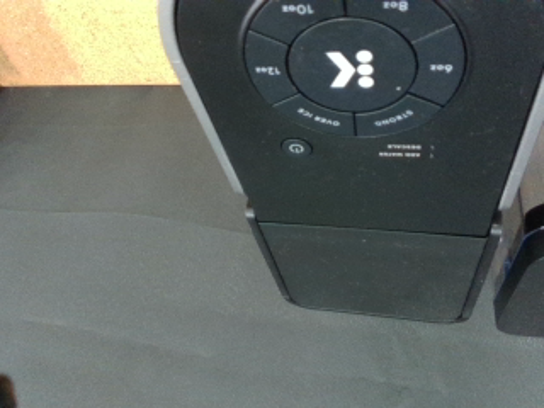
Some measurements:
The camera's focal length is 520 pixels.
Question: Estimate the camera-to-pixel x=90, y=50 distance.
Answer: 62.7 cm.

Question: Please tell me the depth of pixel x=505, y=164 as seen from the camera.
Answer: 18.7 cm.

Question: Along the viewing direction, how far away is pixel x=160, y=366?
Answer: 46.3 cm.

